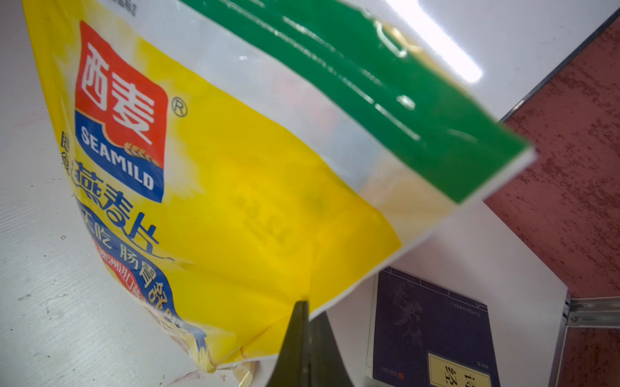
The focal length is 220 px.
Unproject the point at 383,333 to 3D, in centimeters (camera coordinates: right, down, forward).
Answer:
(10.0, 17.3, 28.1)

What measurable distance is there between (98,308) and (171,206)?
0.23 m

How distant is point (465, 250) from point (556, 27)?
1.008 ft

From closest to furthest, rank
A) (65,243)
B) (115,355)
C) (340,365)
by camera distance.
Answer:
(340,365), (115,355), (65,243)

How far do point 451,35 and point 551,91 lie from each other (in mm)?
211

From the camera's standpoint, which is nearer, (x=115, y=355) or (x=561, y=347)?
(x=115, y=355)

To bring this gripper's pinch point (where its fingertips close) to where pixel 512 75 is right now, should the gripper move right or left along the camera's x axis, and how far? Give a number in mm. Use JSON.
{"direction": "right", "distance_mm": 239}

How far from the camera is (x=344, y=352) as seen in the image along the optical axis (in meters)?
0.27

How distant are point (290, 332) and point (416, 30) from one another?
34.0cm

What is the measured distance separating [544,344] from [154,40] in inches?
23.09

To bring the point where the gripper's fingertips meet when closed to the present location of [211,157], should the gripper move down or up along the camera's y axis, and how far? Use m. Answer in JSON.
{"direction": "up", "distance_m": 0.062}

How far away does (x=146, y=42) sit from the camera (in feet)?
0.26

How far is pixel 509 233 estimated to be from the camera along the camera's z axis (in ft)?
1.43

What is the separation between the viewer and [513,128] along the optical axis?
38.1 cm

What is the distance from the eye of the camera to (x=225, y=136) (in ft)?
0.27

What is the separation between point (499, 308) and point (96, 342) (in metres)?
0.55

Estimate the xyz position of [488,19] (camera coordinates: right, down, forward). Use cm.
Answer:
(20.6, -18.0, 24.5)

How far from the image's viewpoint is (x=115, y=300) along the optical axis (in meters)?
0.23

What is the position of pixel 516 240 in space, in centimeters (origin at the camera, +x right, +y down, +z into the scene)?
(41.8, 9.4, 43.2)

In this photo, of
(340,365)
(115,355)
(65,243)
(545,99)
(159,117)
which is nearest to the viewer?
(340,365)

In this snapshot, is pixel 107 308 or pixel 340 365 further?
pixel 107 308

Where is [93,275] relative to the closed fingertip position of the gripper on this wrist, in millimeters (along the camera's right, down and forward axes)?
(-233, 37, 141)

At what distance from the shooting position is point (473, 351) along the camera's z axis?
0.991ft

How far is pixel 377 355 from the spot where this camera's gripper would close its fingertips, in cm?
23.6

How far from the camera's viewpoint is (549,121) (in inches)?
13.58

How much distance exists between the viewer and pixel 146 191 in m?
0.09

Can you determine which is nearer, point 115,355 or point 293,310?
point 293,310
